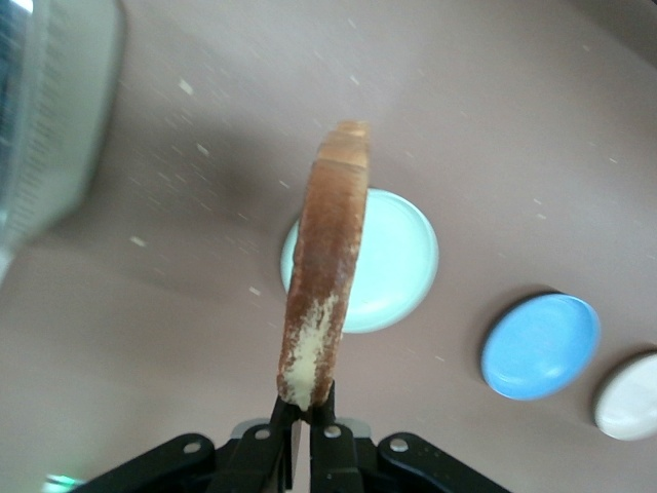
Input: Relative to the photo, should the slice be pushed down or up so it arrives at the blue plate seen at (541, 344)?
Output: Down.
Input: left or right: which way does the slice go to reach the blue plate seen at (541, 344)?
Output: Right.
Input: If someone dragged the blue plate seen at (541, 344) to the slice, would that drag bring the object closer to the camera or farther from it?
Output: Closer.
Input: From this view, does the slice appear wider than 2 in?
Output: Nope.
